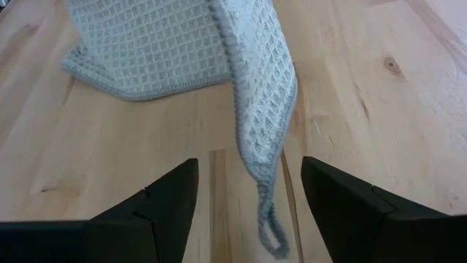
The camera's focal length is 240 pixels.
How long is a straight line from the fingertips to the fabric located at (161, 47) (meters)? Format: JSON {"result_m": 0.129}
